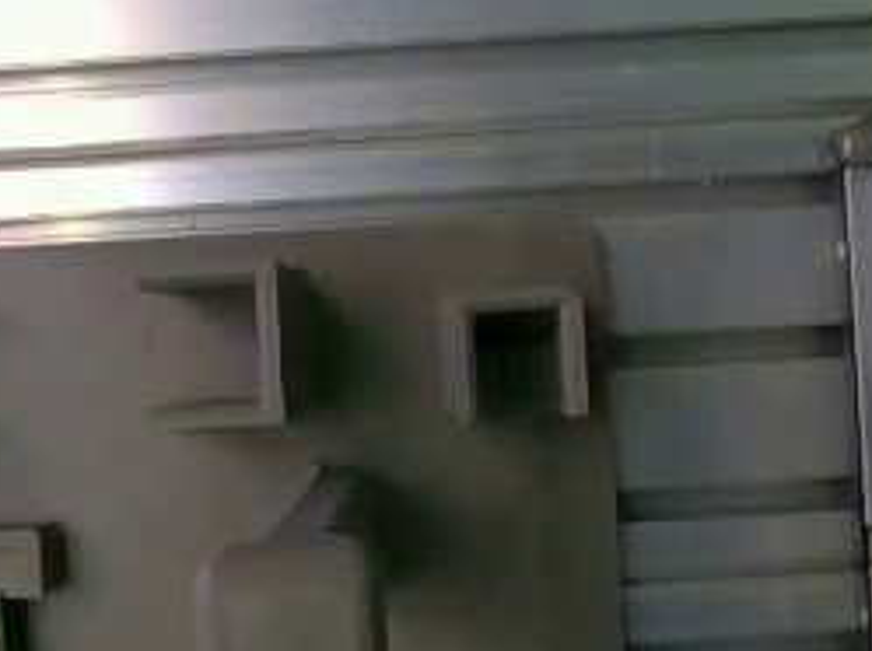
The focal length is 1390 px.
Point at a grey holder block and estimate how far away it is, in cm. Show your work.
Location: (516, 365)
Edge pixels: (442, 357), (585, 352)
Size in pixels = √((585 - 442)² + (357 - 352)²) = 143 px
Actual size ≈ 3.3 cm
Distance = focal length · actual size / size in pixels = 1390 · 3.3 / 143 = 32.1 cm
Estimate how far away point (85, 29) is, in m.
0.366
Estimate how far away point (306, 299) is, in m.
0.353
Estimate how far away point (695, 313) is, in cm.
36.1
